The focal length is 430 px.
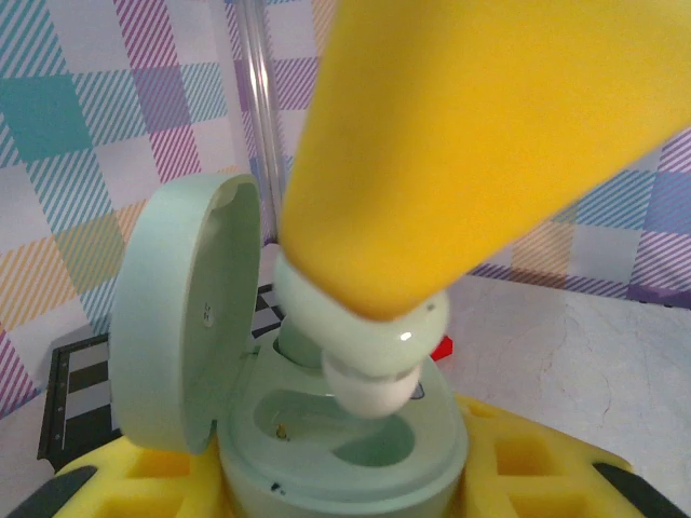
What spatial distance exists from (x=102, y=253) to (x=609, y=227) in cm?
73.6

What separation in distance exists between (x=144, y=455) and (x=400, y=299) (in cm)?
4.7

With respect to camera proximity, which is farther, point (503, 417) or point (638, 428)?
point (638, 428)

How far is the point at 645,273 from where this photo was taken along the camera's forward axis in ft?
2.09

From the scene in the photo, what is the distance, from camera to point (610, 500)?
0.169 feet

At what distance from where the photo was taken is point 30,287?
19.81 inches

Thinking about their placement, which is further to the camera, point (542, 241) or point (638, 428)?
point (542, 241)

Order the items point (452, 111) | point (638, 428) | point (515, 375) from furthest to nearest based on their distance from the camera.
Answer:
point (515, 375) → point (638, 428) → point (452, 111)

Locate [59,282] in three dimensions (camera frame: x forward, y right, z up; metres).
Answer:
(0.532, -0.354, -0.028)

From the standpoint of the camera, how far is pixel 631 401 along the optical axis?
42.6 cm

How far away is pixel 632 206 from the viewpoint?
0.61m

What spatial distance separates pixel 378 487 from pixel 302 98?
80.4cm

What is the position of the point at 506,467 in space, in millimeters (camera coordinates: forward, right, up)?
(64, 26, -32)

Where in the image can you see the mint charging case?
(346, 458)

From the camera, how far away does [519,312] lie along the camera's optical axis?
0.58 m

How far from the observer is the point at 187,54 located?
0.66 meters

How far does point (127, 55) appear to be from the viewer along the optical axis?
57.3 centimetres

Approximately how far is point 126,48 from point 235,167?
0.27 metres
